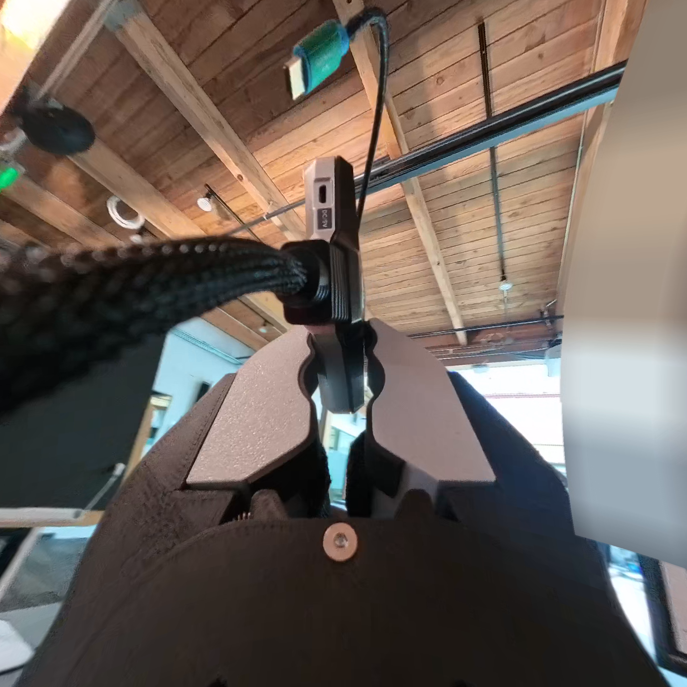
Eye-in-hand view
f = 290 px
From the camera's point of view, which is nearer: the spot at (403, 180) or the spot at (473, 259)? The spot at (403, 180)
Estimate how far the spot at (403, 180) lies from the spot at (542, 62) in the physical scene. 101 centimetres
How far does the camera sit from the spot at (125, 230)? 358 centimetres
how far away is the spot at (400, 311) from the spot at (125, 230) 377 centimetres
